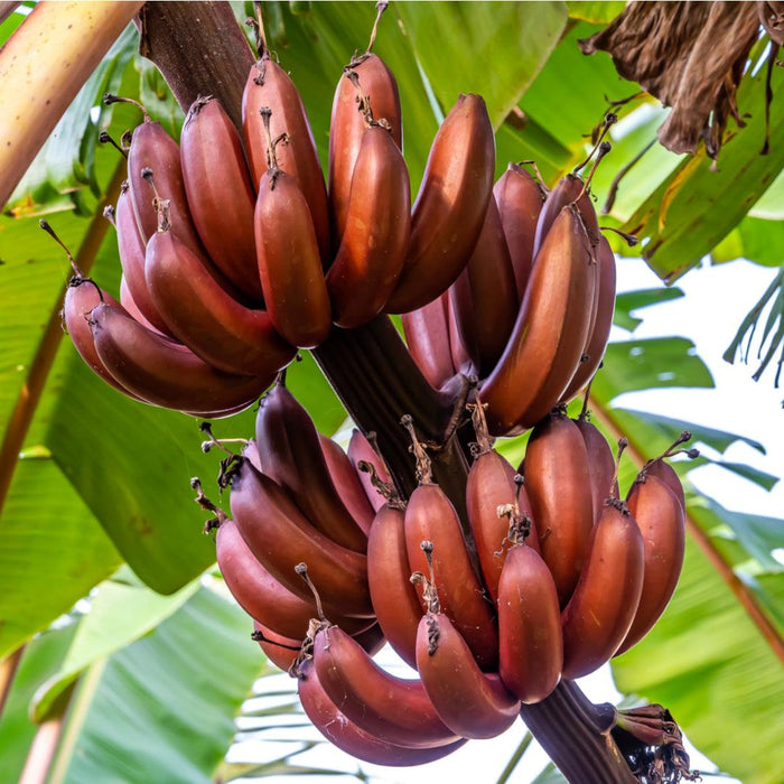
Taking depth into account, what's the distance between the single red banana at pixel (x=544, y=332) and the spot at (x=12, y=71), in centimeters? 38.0 cm.
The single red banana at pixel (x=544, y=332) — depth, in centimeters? 103.7 cm.
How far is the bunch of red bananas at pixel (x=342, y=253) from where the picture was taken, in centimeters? 99.8 cm.
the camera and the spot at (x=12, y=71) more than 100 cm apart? Nope.
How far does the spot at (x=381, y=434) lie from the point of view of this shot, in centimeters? 106.1 cm.
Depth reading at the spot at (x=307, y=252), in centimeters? 97.3 cm.
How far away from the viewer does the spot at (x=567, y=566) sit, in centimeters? 103.3 cm.
